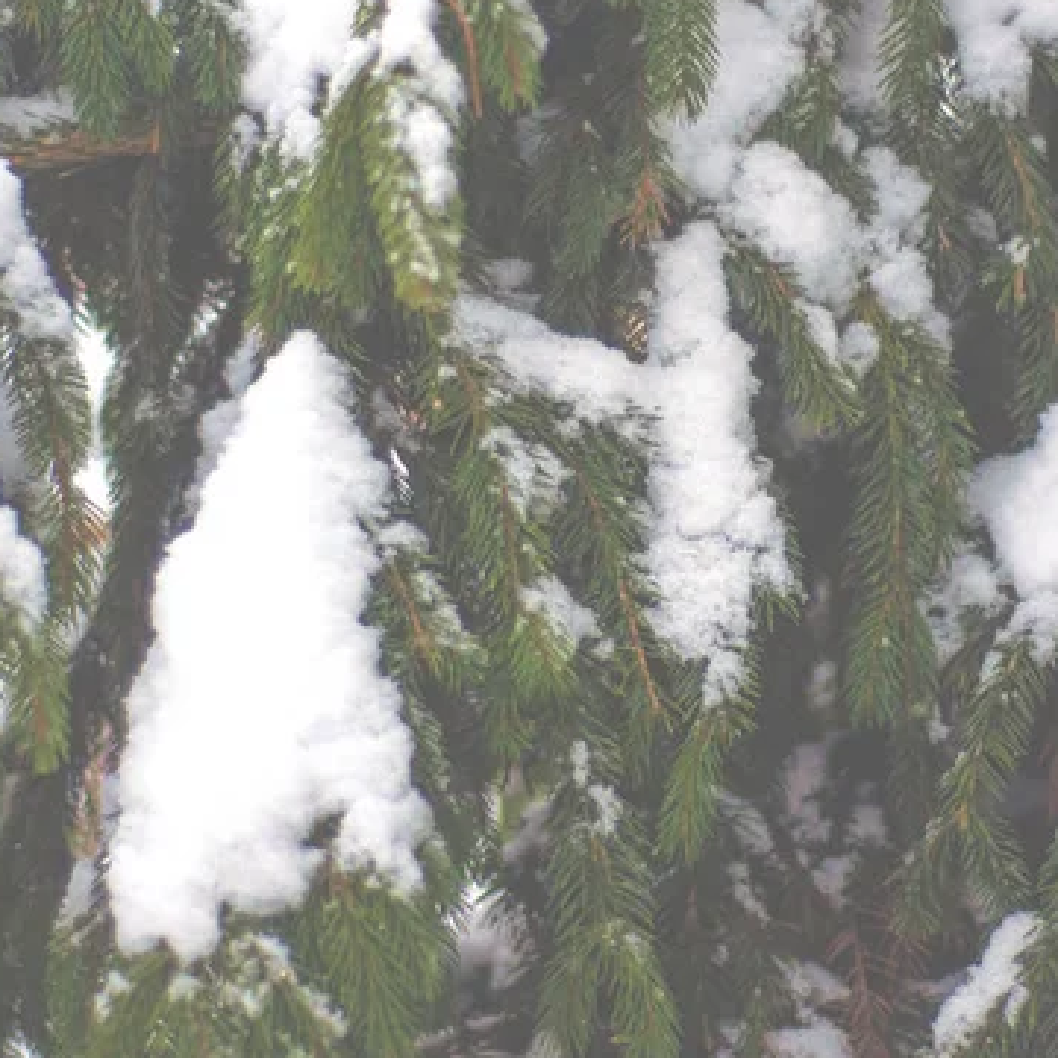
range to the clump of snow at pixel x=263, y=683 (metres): 0.791
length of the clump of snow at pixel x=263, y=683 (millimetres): 270
